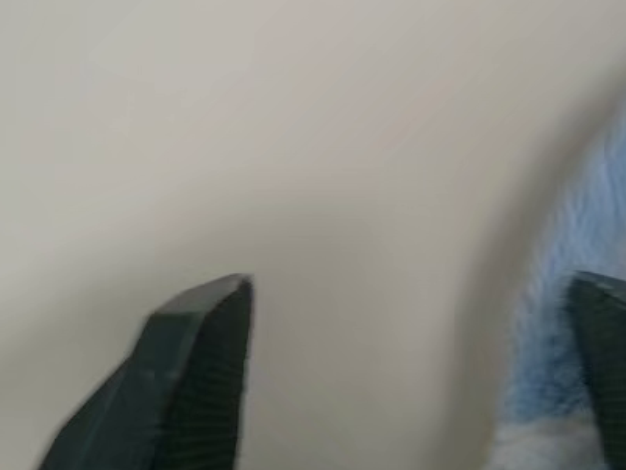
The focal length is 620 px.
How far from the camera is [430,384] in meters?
0.111

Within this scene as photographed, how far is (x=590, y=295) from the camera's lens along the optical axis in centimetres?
8.7

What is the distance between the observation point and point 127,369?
0.071 meters

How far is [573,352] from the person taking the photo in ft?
0.307

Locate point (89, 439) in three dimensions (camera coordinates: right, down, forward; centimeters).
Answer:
(-2.3, 2.1, 6.4)

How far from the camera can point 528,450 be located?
0.292ft

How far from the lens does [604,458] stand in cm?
8.1

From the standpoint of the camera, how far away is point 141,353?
0.073 m

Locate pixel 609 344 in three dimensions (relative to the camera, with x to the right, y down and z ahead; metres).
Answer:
(0.041, 0.015, 0.082)

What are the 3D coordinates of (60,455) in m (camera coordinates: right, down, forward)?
(-0.026, 0.022, 0.064)

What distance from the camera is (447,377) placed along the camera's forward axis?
0.361 ft

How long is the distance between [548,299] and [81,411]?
0.233 ft

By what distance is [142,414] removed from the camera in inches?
2.57
